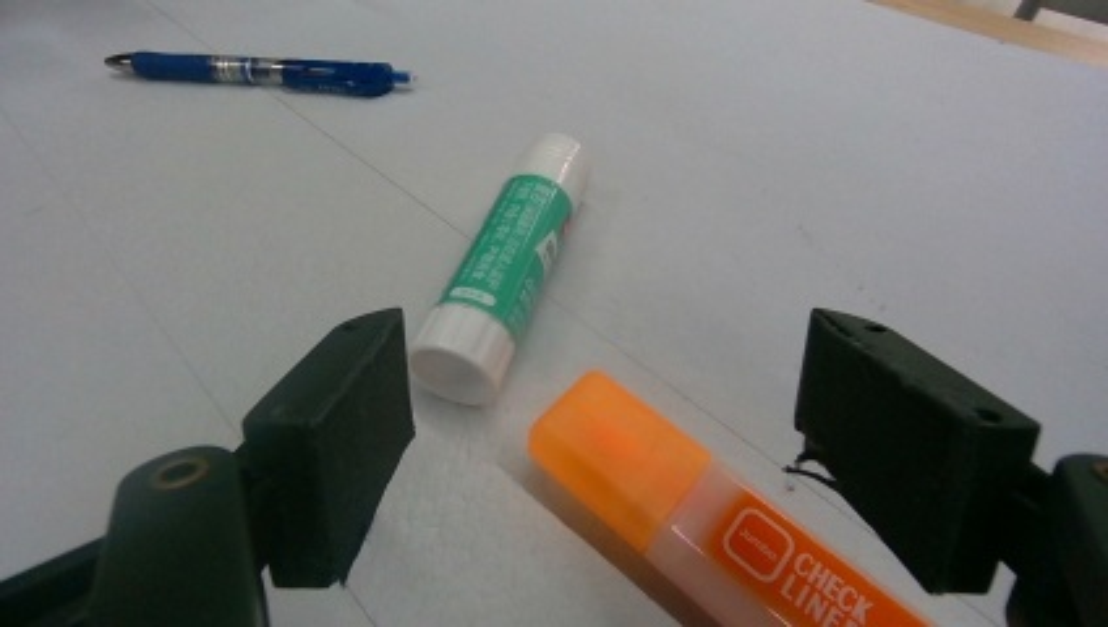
Which way, left or right in the camera view, would the pen near (254,69) need to slide to close the horizontal gap with the orange highlighter near (667,497)?
[a] right
[b] left
a
Suppose someone insists the glue stick near (510,262) is not farther from the camera than the pen near (254,69). Are they right or wrong?
[a] right
[b] wrong
a
With one ping from a sonar on the camera, would it pick up the echo off the pen near (254,69) after the one off the orange highlighter near (667,497)?
[a] no
[b] yes
b
Would a gripper moving from the pen near (254,69) to the glue stick near (510,262) need to go rightward in the frame?
[a] no
[b] yes
b
